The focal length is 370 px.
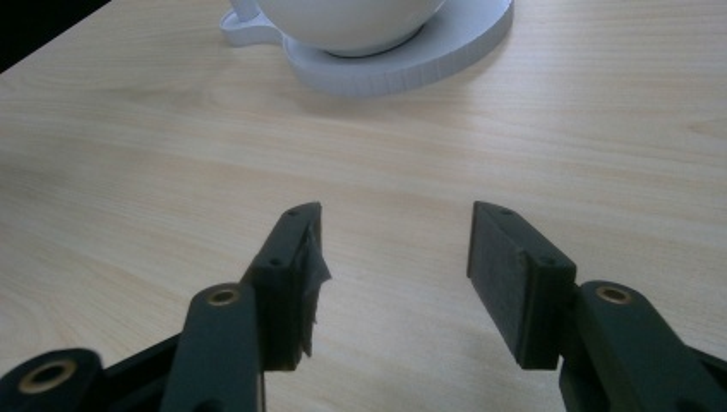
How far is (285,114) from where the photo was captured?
250 mm

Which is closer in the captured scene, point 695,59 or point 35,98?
point 695,59

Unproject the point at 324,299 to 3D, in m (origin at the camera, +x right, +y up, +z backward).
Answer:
(-0.016, -0.040, -0.158)

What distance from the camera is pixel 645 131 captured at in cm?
16.9

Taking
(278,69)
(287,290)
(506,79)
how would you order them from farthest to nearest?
1. (278,69)
2. (506,79)
3. (287,290)

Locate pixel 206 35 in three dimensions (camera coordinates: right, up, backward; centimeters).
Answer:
(-15.5, 16.9, -36.8)

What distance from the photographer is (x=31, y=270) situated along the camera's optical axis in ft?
0.714

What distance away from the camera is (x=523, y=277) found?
0.074 meters

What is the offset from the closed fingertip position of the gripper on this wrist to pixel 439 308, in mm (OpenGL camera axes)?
(21, -33, -31)

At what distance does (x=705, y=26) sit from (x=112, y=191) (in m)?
0.364

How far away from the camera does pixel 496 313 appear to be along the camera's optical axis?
89mm

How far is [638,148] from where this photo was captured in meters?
0.164

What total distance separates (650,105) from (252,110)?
23.2 centimetres

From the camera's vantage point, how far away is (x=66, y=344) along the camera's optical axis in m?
0.178

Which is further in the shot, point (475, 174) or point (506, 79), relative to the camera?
point (506, 79)

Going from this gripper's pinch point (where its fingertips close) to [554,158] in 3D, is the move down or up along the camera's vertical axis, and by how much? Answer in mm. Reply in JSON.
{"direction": "up", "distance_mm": 28}

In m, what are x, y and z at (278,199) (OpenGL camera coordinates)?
(-0.045, 0.003, -0.202)

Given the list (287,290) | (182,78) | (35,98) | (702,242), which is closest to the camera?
(287,290)

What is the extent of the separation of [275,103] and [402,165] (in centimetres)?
11.6

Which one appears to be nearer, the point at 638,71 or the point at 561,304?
the point at 561,304

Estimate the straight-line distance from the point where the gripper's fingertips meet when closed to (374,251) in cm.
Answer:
5.6

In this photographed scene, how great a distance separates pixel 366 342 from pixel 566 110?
0.151 meters

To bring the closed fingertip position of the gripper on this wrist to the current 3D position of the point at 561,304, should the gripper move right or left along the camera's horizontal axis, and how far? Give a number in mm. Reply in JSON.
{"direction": "right", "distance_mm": 30}

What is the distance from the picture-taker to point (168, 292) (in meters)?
0.181

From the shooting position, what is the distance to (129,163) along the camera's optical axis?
0.859ft

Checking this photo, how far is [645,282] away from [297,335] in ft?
0.411

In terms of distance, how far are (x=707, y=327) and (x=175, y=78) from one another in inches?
14.83
